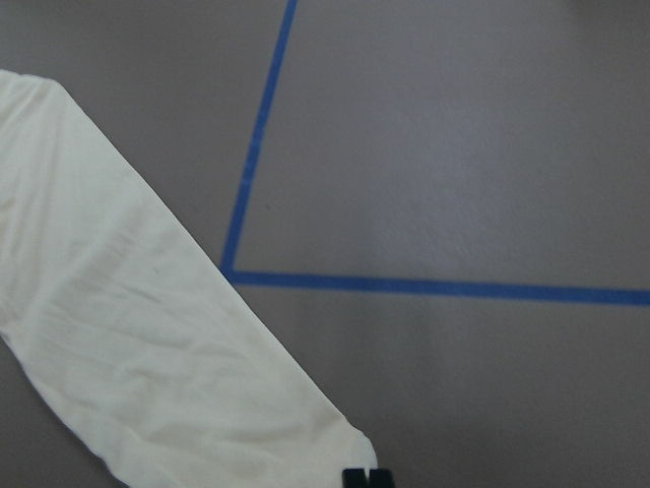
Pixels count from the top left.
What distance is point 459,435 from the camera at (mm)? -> around 249 millimeters
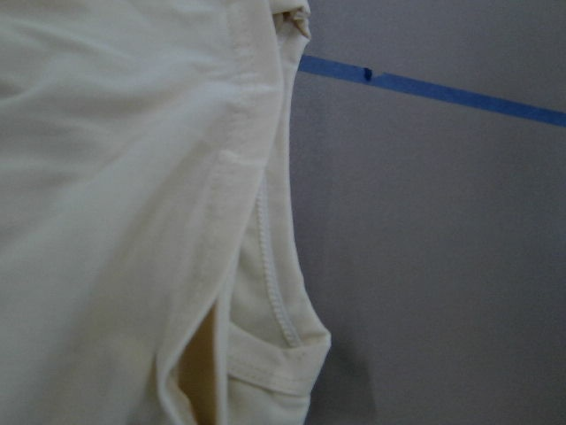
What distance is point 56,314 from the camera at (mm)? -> around 134 millimeters
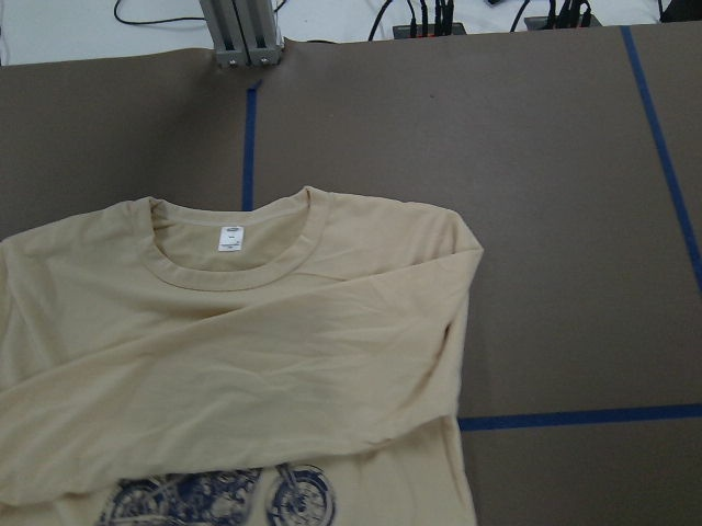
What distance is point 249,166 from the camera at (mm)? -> around 492 millimeters
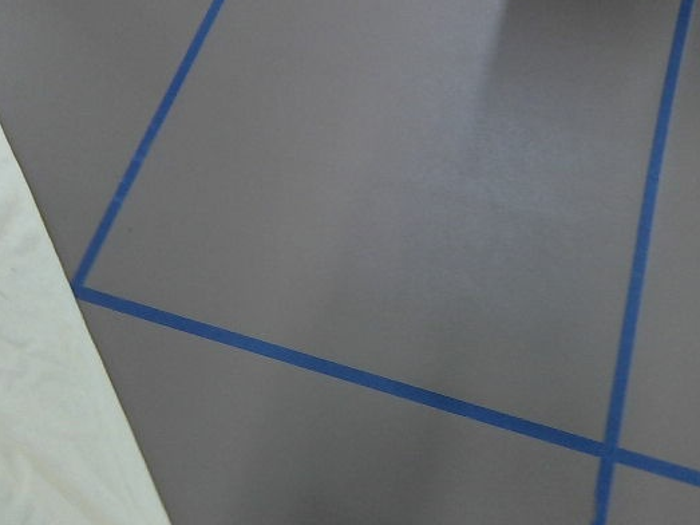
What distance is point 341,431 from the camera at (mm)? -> around 427 millimeters
